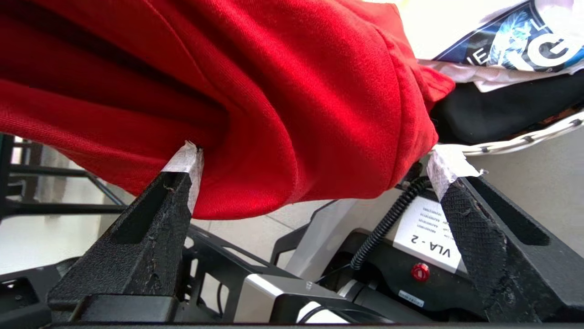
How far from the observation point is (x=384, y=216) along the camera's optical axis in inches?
19.73

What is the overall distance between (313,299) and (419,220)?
230 mm

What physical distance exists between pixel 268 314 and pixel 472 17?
45.3cm

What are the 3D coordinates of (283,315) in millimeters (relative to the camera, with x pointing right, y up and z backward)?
(-14, -185, -360)

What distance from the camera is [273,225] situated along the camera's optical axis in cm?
97.7

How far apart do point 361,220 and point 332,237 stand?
6.8 cm

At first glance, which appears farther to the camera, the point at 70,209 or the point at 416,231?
the point at 70,209

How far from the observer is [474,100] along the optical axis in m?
0.391

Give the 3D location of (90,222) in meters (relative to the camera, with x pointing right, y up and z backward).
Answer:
(-1.021, -0.293, -1.462)

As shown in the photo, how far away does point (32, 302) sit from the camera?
29.9 centimetres

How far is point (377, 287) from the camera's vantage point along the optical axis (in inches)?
21.20

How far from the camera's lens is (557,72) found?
0.334m

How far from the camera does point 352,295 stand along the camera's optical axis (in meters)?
0.427

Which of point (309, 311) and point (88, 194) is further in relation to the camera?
point (88, 194)

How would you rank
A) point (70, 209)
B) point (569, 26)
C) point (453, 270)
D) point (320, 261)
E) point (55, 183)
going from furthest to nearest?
point (55, 183) → point (70, 209) → point (320, 261) → point (453, 270) → point (569, 26)

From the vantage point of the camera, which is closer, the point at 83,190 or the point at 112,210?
the point at 112,210

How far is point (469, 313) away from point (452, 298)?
31mm

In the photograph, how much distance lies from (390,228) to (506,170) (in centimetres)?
33.4

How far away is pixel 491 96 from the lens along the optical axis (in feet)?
1.246

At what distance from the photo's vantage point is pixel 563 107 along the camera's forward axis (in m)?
0.341

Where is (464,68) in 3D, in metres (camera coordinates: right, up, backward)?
(0.219, 0.123, -0.378)

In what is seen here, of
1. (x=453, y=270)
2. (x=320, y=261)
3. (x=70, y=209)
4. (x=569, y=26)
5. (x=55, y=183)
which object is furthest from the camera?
(x=55, y=183)

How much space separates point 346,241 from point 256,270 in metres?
0.219
